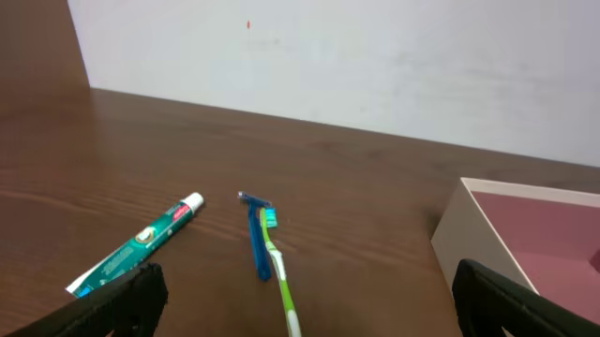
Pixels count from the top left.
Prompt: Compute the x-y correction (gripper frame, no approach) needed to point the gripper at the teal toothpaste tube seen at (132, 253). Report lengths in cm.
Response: left: 15.8, down: 12.3

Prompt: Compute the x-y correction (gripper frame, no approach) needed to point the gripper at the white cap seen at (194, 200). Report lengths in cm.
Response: left: 12.2, down: 11.2

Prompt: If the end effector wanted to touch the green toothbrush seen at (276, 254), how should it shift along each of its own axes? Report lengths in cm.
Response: left: 2.6, down: 13.9, forward: 16.6

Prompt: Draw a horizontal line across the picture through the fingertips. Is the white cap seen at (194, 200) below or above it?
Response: Above

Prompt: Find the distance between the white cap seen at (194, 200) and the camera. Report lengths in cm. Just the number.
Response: 34.6

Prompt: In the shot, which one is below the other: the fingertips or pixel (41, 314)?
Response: Pixel (41, 314)

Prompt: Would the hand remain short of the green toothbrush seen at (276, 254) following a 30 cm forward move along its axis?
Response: No

